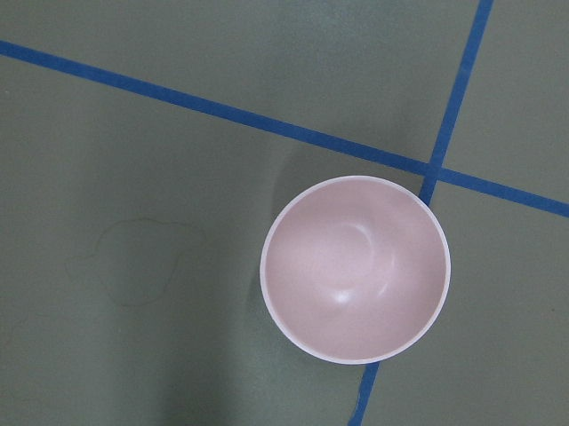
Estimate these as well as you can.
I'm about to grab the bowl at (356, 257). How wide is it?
approx. 12.4 cm
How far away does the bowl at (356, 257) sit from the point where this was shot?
approx. 31.4 cm
